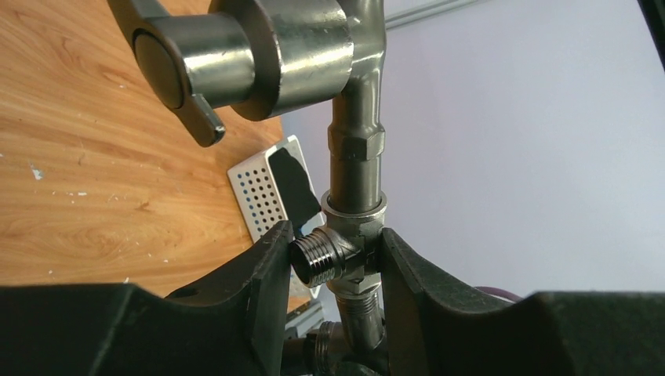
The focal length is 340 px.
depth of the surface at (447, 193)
34.4 inches

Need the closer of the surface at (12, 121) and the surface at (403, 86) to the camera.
the surface at (12, 121)

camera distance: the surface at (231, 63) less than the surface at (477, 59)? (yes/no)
yes

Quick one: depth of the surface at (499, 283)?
32.3 inches

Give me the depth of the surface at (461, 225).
33.7 inches

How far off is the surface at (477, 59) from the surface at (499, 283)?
22.8 inches

